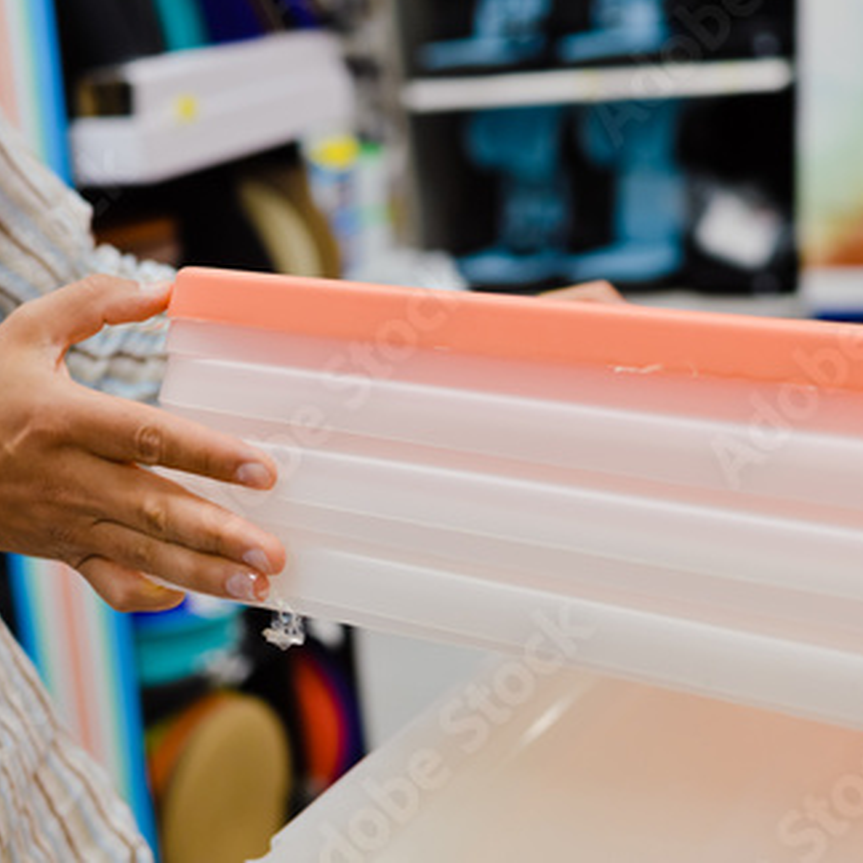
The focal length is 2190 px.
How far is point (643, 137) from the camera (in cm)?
295.9
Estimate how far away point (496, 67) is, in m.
2.914
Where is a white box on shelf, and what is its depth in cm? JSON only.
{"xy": [214, 107], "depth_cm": 250.5}
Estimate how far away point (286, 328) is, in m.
1.444
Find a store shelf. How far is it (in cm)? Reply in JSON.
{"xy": [597, 86], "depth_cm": 286.0}
